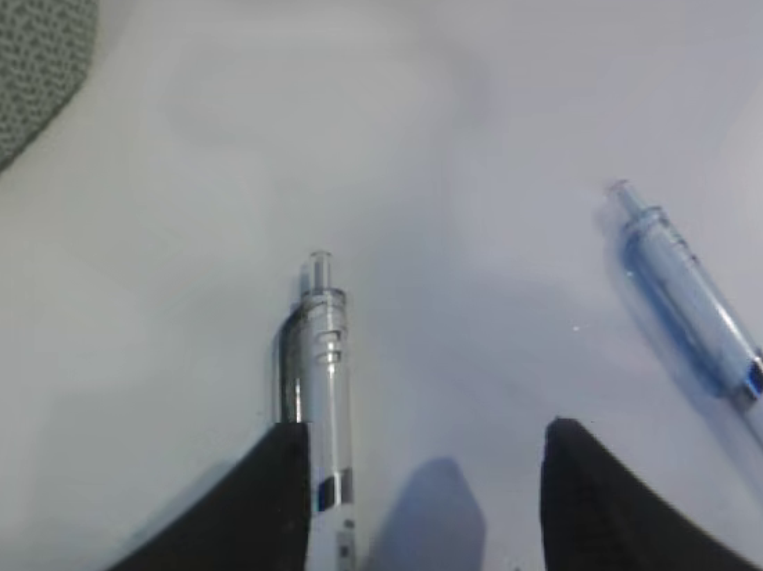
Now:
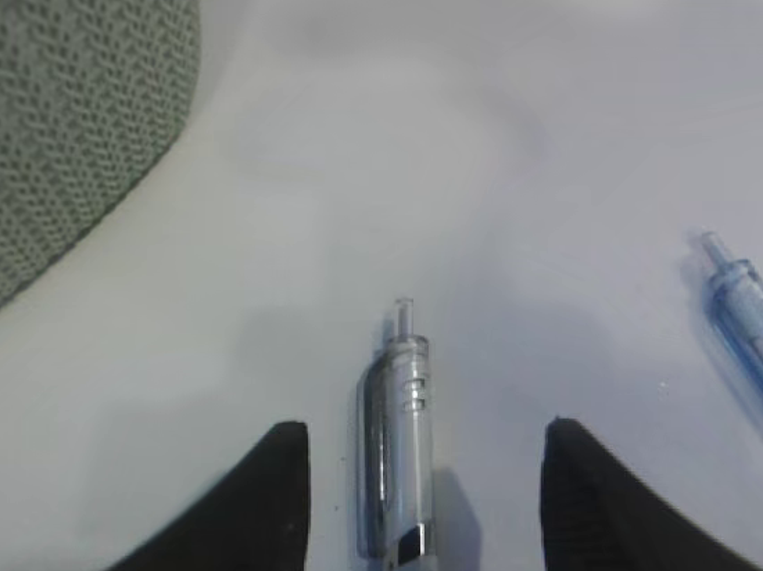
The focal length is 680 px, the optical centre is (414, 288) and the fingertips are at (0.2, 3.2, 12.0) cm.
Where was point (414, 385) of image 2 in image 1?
[329, 337]
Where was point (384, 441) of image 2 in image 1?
[300, 394]
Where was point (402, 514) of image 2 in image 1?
[318, 464]
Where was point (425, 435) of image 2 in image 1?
[341, 387]
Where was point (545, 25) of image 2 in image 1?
out of view
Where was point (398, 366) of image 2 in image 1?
[313, 319]
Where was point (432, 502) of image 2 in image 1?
[348, 452]
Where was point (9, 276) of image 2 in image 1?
out of view
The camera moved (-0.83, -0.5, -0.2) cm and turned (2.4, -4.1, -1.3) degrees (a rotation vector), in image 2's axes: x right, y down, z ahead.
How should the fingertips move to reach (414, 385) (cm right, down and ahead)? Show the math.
In image 1: (329, 337)
Lens distortion: small
Corrected for the turn = (329, 337) rotated by (-2.4, 4.1, 1.3) degrees = (376, 364)
Shift in x = 376 - 414 = -38 px
Pixels from centre = 376 - 414 = -38 px
Depth = (focal length * move right - pixels from centre * move ahead) / shift = (680 * (-0.83) - (-38) * (-0.2)) / (-38) = (-564.4 - 7.6) / (-38) = -572 / (-38) = 15.1 cm
Right of the camera = (x - centre x) * depth / focal length = (414 - 414) * 15.1 / 680 = 0.0 cm
Down from the camera = (y - centre y) * depth / focal length = (385 - 288) * 15.1 / 680 = 2.2 cm
From the fingertips = (right, down, depth) - fingertips = (0.0, 2.2, 15.1) - (0.2, 3.2, 12.0) = (-0.2, -1.0, 3.1) cm
Is that point where the fingertips would close? no
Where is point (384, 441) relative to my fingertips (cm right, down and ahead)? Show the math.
In image 1: (300, 394)
Lens distortion: small
Corrected for the turn = (300, 394) rotated by (-2.4, 4.1, 1.3) degrees = (346, 420)
Shift in x = 346 - 384 = -38 px
Pixels from centre = 346 - 414 = -68 px
Depth = (focal length * move right - pixels from centre * move ahead) / shift = (680 * (-0.83) - (-68) * (-0.2)) / (-38) = (-564.4 - 13.6) / (-38) = -578 / (-38) = 15.2 cm
Right of the camera = (x - centre x) * depth / focal length = (384 - 414) * 15.2 / 680 = -0.7 cm
Down from the camera = (y - centre y) * depth / focal length = (441 - 288) * 15.2 / 680 = 3.4 cm
From the fingertips = (right, down, depth) - fingertips = (-0.7, 3.4, 15.2) - (0.2, 3.2, 12.0) = (-0.9, 0.2, 3.2) cm
Is that point where the fingertips would close? no
